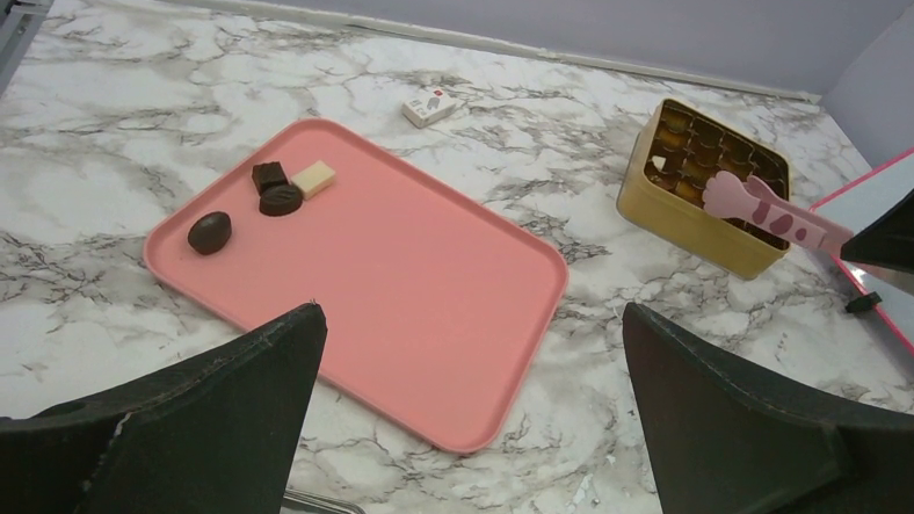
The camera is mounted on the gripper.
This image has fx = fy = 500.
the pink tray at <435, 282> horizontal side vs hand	left
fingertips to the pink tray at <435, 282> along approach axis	7.2 inches
